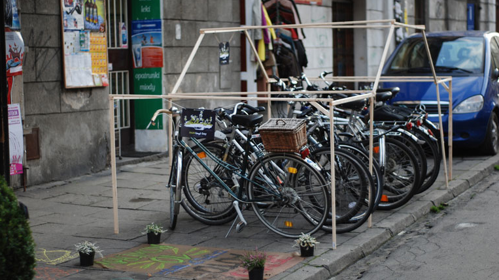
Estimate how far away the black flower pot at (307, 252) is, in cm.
571.9
